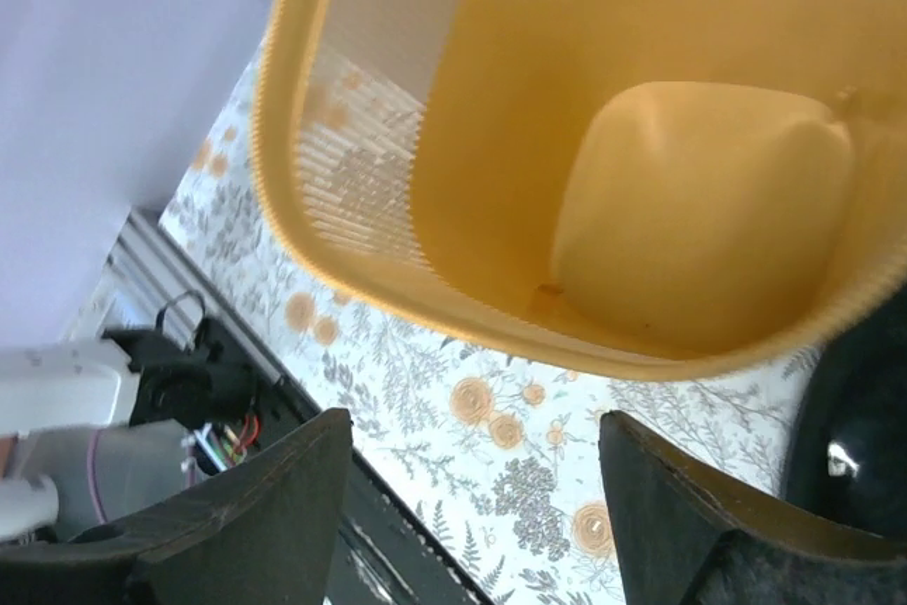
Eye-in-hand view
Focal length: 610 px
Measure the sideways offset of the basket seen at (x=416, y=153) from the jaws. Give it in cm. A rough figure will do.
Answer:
left 3 cm
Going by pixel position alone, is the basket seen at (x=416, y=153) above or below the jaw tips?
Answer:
above
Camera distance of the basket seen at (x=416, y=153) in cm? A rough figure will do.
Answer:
33 cm
